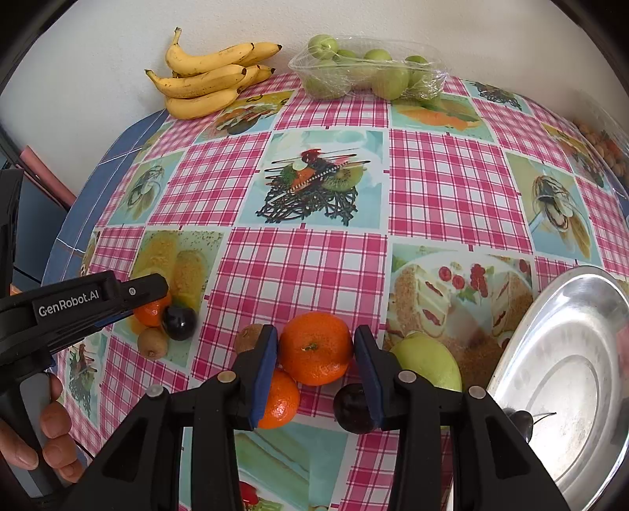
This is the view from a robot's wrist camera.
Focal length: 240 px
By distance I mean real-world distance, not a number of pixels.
1. distance the point at (272, 177) and the point at (479, 217)
0.178m
2. Camera-to-point at (350, 203) range?
0.175m
3. Need the farther of the point at (353, 383) and the point at (427, 149) from the camera.
the point at (427, 149)
4. Could you estimate how far the point at (272, 177) is from the camera?
0.203m
5. Length of the straight line joining the point at (350, 203) and the point at (225, 193)?
0.117m
